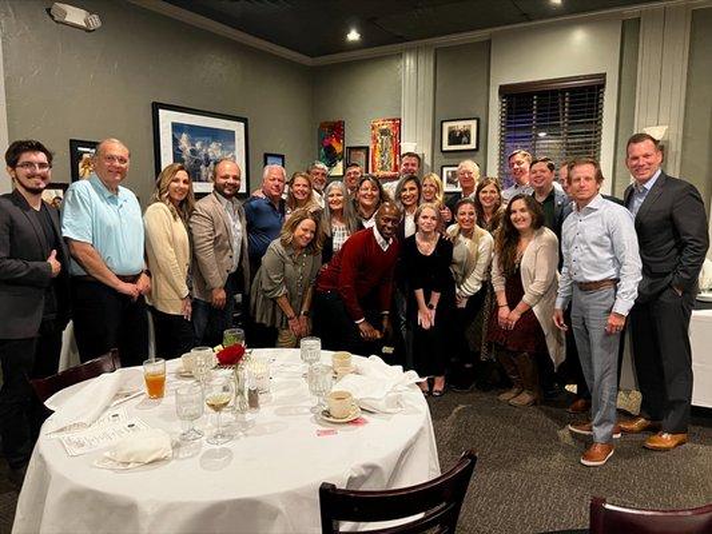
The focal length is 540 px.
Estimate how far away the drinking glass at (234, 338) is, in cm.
202.9
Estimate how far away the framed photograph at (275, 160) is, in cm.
637.9
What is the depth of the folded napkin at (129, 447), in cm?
138.6
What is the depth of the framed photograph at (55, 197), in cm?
410.5
